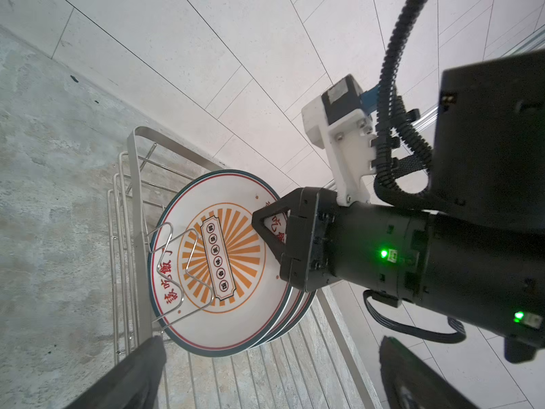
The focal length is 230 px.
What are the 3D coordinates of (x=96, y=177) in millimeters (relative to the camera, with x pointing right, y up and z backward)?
(-218, 31, -283)

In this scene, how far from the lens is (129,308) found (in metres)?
0.23

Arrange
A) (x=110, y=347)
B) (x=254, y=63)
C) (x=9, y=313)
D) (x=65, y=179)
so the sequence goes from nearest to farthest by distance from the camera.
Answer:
(x=9, y=313) < (x=110, y=347) < (x=65, y=179) < (x=254, y=63)

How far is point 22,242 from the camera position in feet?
0.65

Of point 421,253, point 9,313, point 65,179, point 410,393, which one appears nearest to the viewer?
point 410,393

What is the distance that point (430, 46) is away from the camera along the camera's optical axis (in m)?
0.57

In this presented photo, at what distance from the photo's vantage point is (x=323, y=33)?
480mm

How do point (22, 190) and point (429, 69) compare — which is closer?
point (22, 190)

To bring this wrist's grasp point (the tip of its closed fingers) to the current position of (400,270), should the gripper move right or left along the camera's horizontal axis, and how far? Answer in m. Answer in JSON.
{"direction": "right", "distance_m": 0.076}

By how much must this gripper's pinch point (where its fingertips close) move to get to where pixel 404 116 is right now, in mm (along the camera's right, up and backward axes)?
(75, 101, -38)

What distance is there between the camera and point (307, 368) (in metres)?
0.40

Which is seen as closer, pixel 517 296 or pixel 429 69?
pixel 517 296

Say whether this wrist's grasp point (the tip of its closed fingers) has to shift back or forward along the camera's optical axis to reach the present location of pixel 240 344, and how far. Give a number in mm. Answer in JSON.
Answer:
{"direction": "forward", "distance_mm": 101}

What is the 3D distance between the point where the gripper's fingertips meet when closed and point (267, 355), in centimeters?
29.9

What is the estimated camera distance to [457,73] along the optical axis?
0.326 feet

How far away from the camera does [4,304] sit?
0.554ft

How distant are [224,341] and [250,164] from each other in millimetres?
537

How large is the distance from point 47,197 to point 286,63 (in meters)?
0.47

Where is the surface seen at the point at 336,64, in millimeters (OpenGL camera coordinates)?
(145, 298, -535)

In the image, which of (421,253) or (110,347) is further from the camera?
(110,347)

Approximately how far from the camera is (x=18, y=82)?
0.27 m

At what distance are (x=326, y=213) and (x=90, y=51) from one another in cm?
47.6

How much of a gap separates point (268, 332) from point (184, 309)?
0.09m

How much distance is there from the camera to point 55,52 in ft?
1.10

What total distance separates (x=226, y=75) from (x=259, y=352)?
49.1cm

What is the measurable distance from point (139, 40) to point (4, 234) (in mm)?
357

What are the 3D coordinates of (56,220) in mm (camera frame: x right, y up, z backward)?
(-214, -15, -225)
